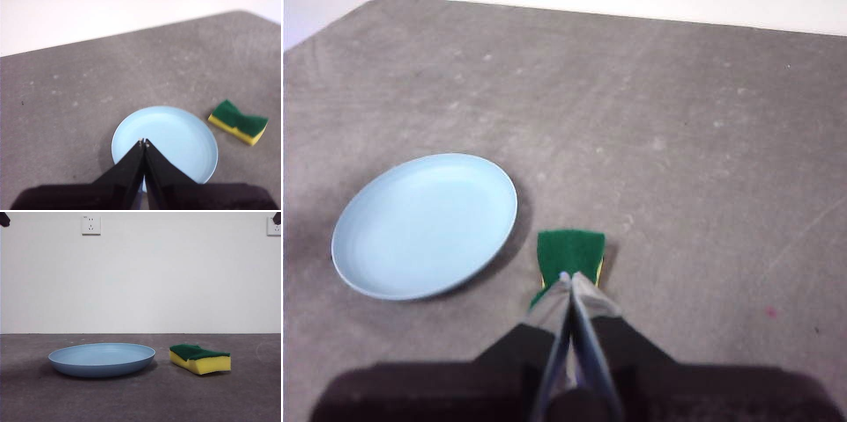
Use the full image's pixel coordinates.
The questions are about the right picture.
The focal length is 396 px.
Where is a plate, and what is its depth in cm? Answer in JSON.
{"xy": [424, 224], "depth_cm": 45.0}
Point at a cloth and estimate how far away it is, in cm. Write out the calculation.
Position in the image: (571, 253)
Edges: (540, 267), (600, 274)
Apparent size = √((600 - 540)² + (274 - 267)²) = 60 px
Actual size ≈ 5.9 cm
Depth = focal length × actual size / apparent size = 396 × 5.9 / 60 = 38.9 cm
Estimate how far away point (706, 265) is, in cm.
39.0
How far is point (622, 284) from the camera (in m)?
0.39
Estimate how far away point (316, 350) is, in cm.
37.1
